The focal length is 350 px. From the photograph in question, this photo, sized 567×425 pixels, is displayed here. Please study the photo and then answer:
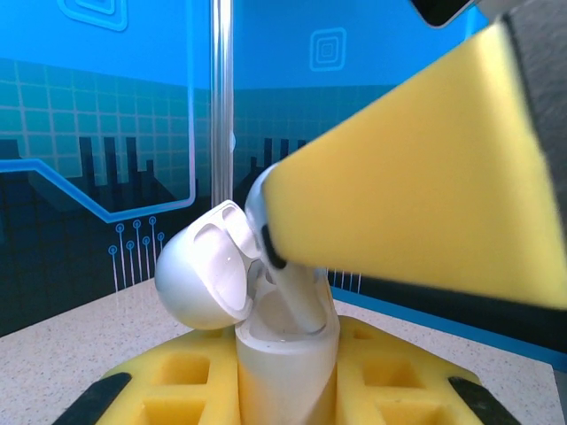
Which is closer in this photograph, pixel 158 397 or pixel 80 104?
pixel 158 397

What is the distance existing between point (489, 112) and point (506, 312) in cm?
66.3

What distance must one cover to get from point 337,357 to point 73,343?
566 millimetres

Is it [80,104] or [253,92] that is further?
[253,92]

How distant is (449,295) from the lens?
618 mm

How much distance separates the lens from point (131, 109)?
2.111 ft

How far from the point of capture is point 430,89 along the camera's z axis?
0.138 feet

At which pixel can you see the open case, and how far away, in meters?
(285, 359), 0.060 meters

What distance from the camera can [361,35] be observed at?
24.73 inches

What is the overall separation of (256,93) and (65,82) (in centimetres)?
37.0

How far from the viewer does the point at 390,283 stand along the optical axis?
2.215ft

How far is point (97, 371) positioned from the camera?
44.9 centimetres

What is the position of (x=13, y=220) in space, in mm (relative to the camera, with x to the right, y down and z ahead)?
(-403, 12, 510)

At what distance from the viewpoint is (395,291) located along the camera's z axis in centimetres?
67.2

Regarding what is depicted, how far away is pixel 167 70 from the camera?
2.284 ft

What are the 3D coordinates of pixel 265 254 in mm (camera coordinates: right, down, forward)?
(-3, 7, 60)

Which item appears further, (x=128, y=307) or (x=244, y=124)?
(x=244, y=124)
